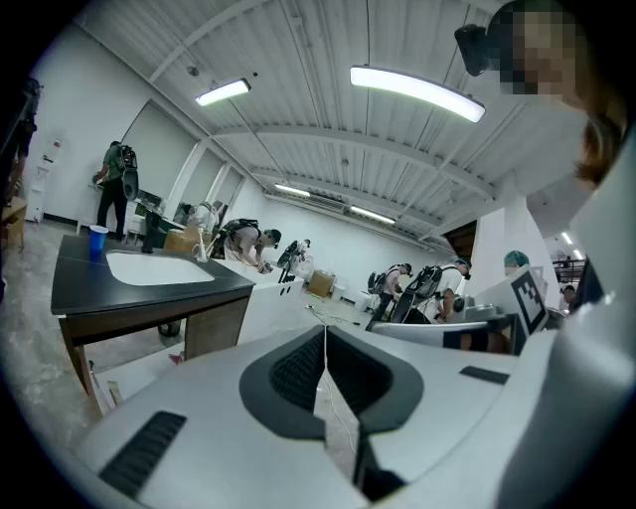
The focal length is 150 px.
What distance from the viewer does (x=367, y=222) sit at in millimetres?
4679

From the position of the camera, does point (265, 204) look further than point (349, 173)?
Yes

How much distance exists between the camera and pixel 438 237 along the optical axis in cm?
351.7

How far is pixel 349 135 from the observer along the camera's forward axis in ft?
6.017

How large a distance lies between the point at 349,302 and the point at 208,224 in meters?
4.476

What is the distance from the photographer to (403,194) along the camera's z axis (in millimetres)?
2840

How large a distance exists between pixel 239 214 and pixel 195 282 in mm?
4888

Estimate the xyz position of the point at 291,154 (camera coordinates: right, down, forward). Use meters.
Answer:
(-0.652, -2.189, 2.935)

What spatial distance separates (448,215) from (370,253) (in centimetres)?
248.2

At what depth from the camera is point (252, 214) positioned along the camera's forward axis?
202.88 inches

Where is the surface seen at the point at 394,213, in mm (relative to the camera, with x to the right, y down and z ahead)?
(1911, -1065, 3661)

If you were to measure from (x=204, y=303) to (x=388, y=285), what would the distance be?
299.2cm

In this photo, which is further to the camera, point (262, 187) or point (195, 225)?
point (262, 187)

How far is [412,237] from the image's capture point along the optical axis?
428.9cm

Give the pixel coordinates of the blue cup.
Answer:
[96,241]

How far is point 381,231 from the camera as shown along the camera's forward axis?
4.444m

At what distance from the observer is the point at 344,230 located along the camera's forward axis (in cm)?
483.7

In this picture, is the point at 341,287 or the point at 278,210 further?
the point at 278,210
